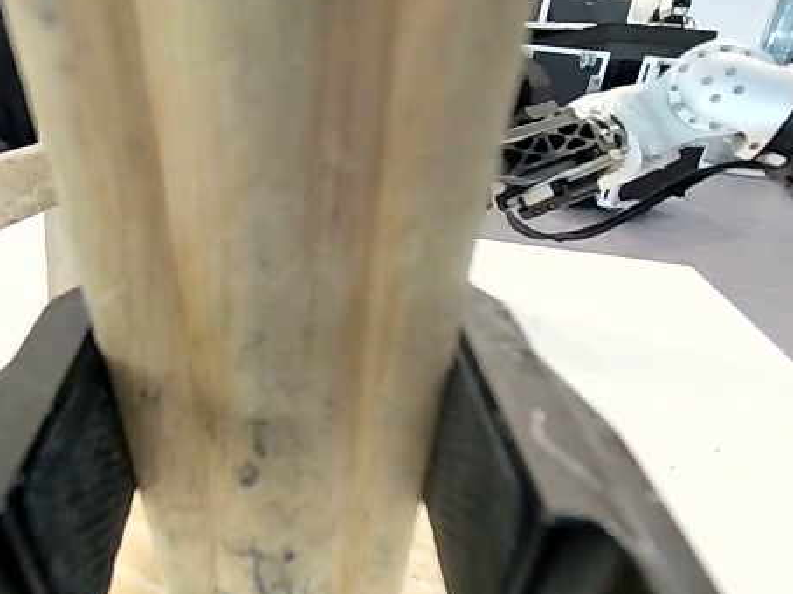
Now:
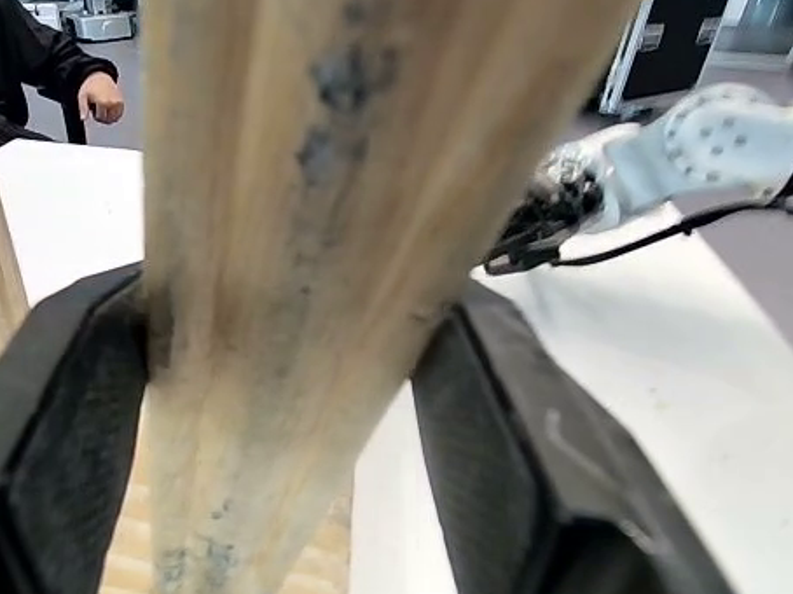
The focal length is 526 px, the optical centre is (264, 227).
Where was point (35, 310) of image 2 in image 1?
on the gripper
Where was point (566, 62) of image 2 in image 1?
moved
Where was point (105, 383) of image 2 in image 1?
on the gripper
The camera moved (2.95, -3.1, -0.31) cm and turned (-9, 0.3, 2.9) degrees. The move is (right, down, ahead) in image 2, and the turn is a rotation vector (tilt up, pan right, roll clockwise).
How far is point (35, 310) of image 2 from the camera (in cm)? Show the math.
Same point in image 1: it moves with the camera, so can't triangulate
Depth ≈ 7.2 cm
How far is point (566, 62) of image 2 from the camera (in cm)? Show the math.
Same point in image 1: it moved, so can't triangulate
Depth ≈ 5.4 cm
